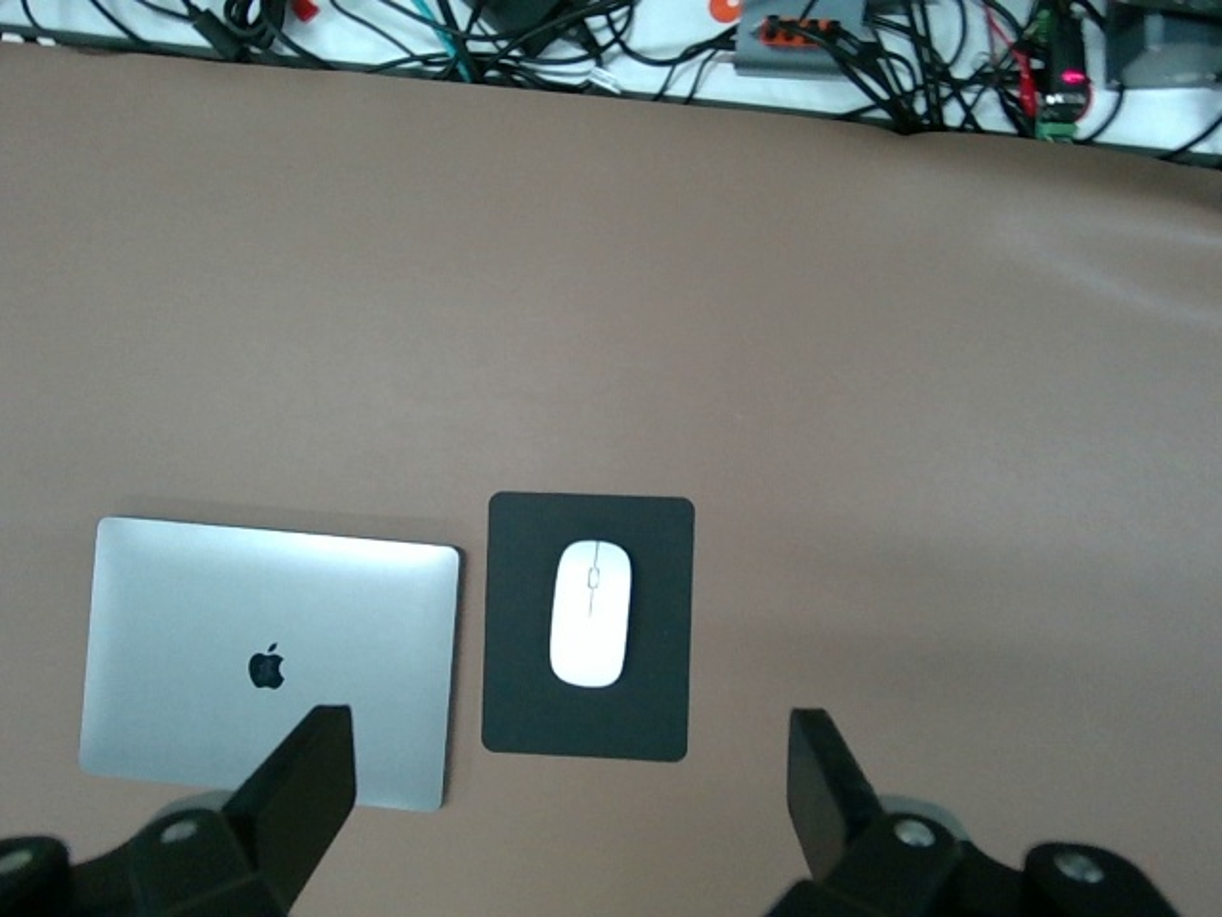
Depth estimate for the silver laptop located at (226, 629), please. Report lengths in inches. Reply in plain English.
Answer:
The distance between the lens and the silver laptop located at (226, 629) is 23.4 inches.
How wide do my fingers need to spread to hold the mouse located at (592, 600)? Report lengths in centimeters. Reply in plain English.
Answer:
In reality, the mouse located at (592, 600) is 5.7 centimeters wide.
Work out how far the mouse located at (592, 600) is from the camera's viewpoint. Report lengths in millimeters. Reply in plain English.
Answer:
From the lens, the mouse located at (592, 600) is about 568 millimeters away.
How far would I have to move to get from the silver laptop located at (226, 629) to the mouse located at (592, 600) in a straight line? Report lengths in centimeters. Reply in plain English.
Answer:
distance from the silver laptop located at (226, 629) to the mouse located at (592, 600) is roughly 29.9 centimeters
